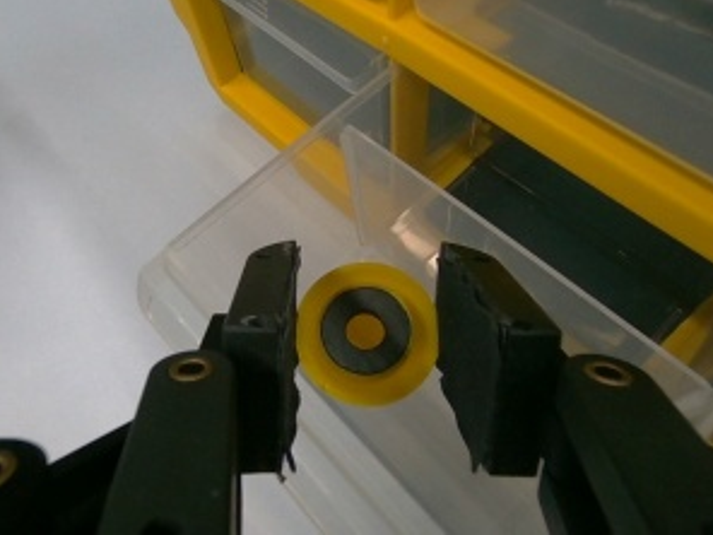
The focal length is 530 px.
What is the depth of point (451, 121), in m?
0.22
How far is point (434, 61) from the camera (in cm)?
14.6
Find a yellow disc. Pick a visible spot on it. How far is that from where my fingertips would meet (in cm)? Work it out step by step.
Where the fingertips would meet: pixel (356, 276), depth ≈ 11.2 cm
Yellow disc: pixel (384, 386), depth ≈ 8.5 cm
Ahead = object depth - fingertip depth = 8.5 - 11.2 = -2.7 cm
Right of the fingertips ≈ 0.3 cm
Down from the fingertips ≈ 1.7 cm
Total distance = √(ahead² + right² + down²) = √((-2.7)² + 0.3² + 1.7²) = 3.2 cm
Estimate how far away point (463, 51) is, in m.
0.14
